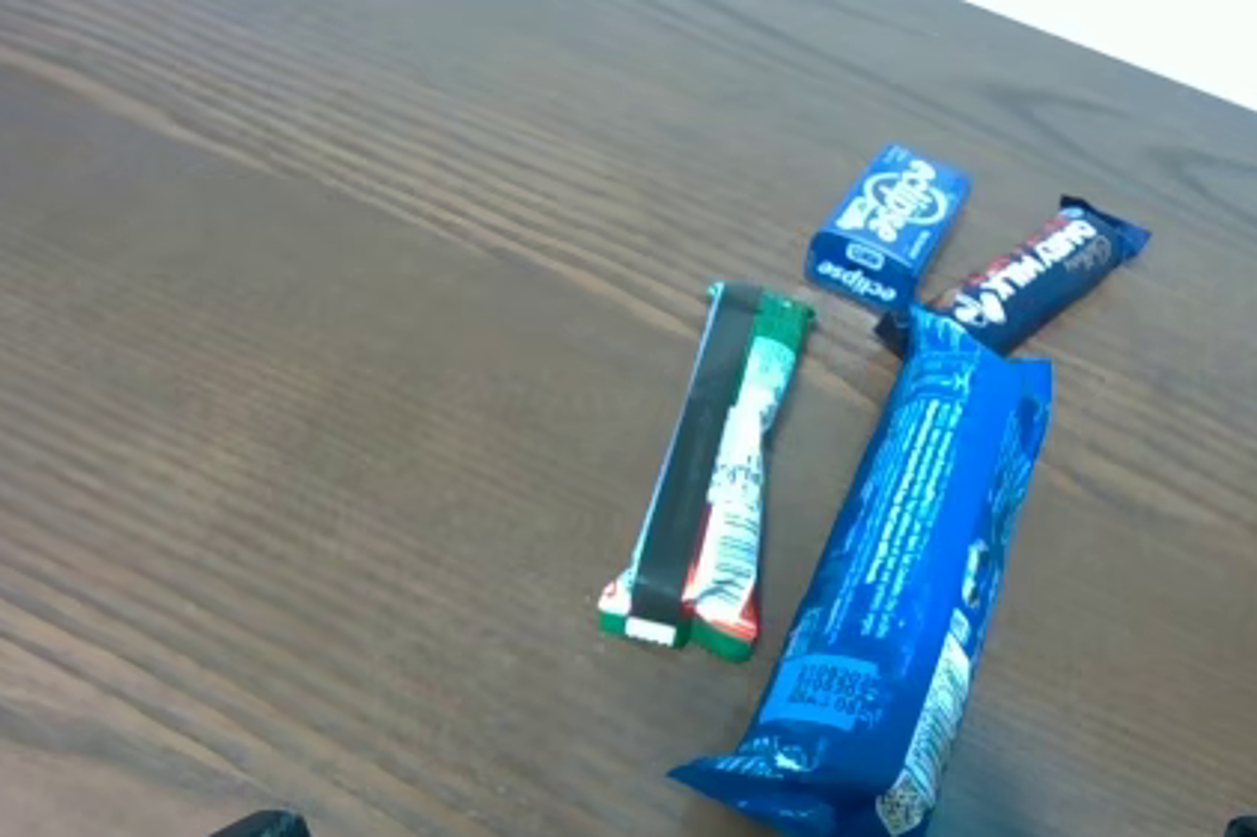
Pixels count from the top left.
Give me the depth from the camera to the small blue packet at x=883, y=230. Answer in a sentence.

The distance between the lens and the small blue packet at x=883, y=230 is 33.9 cm.

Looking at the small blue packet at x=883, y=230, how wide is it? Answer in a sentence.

Side to side, the width of the small blue packet at x=883, y=230 is about 3.8 cm.

